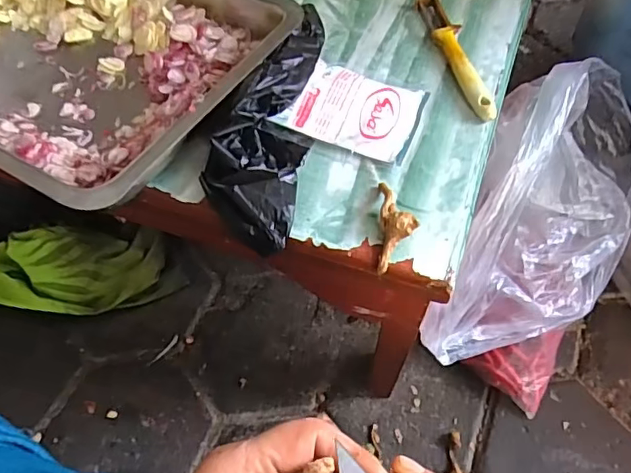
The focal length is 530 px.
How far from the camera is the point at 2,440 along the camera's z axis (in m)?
0.302

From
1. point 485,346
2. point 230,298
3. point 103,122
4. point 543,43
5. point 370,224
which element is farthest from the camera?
point 543,43

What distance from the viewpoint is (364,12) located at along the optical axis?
54.2 centimetres

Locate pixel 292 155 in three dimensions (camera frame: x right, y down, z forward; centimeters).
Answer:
(-1.9, -6.8, 44.2)

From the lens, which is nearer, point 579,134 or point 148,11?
point 148,11

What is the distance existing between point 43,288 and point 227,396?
283 mm

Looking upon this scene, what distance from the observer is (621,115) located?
1.880 ft

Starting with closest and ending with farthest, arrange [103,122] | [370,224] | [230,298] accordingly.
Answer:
[370,224], [103,122], [230,298]

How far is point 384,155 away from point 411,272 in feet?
0.353

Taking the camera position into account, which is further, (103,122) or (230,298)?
(230,298)

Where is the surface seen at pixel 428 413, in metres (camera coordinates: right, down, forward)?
(0.145, 0.226, 0.665)

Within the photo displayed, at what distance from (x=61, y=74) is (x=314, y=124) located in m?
0.237

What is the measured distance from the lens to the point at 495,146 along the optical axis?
21.14 inches

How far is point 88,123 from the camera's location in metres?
0.454

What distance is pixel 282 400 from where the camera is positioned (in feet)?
2.227

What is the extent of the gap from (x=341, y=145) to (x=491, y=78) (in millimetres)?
167

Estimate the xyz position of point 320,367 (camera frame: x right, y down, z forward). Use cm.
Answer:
(0.8, 17.6, 70.3)

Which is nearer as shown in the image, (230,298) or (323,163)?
(323,163)

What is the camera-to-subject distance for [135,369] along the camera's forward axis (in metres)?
0.703

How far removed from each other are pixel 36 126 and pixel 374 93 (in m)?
0.284

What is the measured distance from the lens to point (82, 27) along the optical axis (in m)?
0.518

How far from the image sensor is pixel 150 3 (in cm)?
51.2

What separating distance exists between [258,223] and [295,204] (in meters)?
0.041
